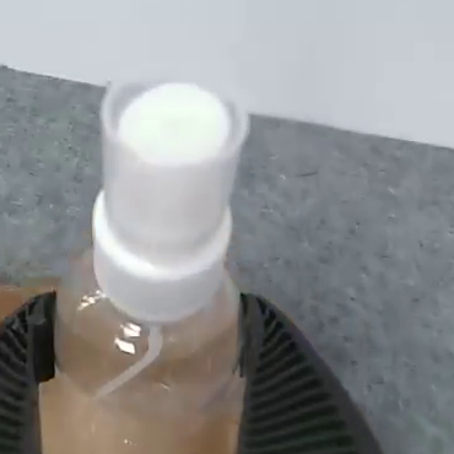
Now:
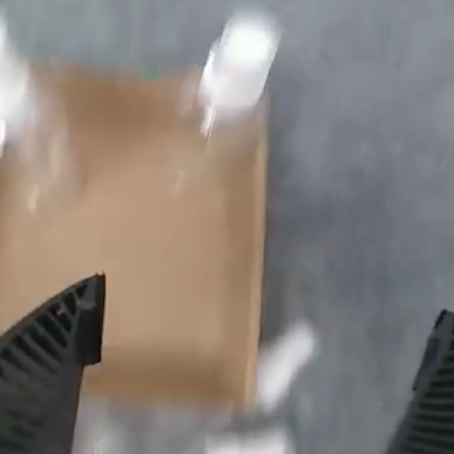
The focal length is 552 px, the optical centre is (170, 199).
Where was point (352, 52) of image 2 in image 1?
[321, 222]
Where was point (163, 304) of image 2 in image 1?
out of view
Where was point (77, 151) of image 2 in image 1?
out of view
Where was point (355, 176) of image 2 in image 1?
[345, 371]
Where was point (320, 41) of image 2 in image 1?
[285, 210]
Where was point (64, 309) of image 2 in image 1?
on the gripper
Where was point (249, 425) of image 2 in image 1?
out of view
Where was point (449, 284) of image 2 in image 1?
out of view
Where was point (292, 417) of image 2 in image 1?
out of view
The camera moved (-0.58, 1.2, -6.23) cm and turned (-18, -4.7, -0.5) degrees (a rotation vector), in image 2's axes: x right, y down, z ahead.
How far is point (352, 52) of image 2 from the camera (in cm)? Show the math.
Same point in image 1: (321, 222)
Lens distortion: small
With the camera's turn undone = (321, 222) rotated by (18, 4.7, 0.5) degrees = (379, 44)
Shift in x = 379 - 352 = 27 px
Pixels from centre = 379 - 170 = 209 px
Depth = (focal length · move right - pixels from centre · move ahead) / shift = (552 · (-0.58) - 209 · (-6.23)) / 27 = (-320.16 - (-1302.07)) / 27 = 981.91 / 27 = 36.4 cm
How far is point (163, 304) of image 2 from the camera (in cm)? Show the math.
Same point in image 1: out of view, so can't triangulate
Depth by eye ≈ 29.5 cm
